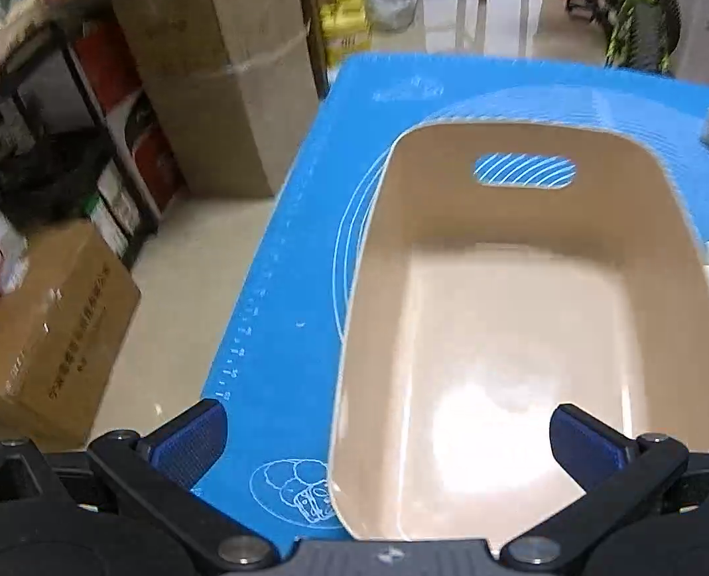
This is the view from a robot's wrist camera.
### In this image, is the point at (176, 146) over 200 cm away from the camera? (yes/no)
no

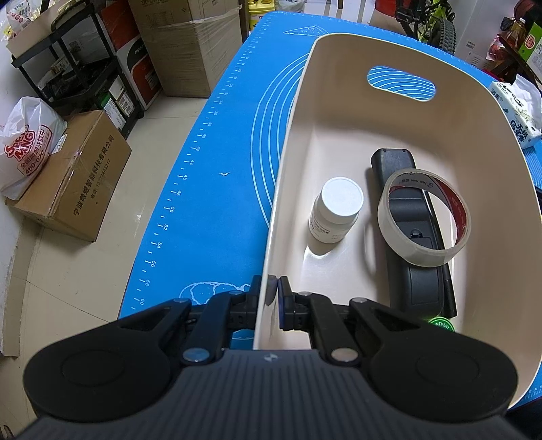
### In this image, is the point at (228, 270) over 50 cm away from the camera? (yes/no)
no

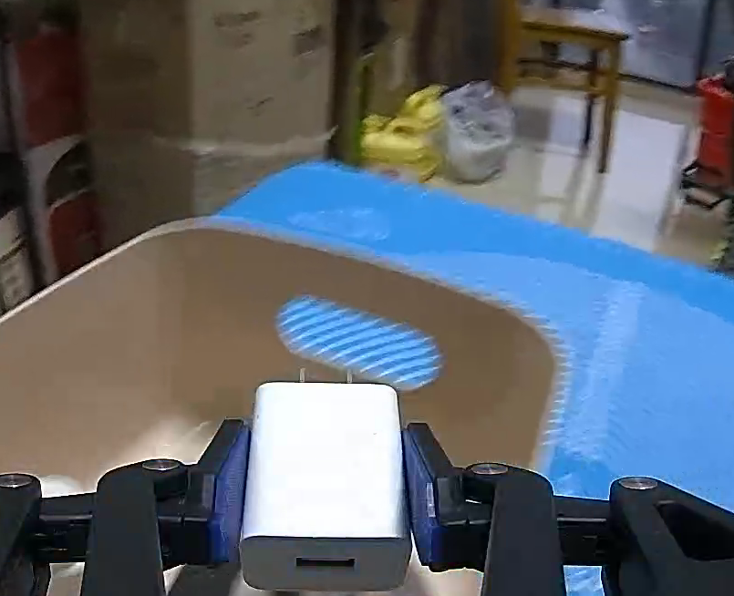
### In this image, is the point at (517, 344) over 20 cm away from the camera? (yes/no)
yes

